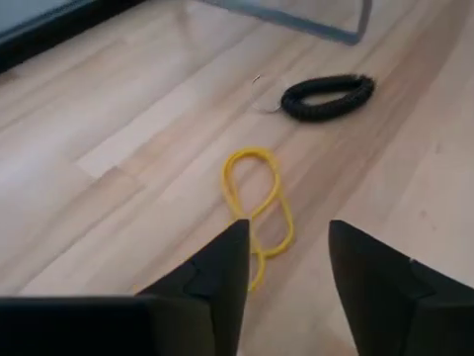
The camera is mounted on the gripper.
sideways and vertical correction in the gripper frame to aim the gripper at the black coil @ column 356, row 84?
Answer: right 2.0 in, up 1.7 in
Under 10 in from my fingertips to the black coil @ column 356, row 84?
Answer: yep
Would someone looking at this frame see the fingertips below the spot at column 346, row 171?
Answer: yep
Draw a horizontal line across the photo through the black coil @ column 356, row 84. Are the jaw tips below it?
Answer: yep
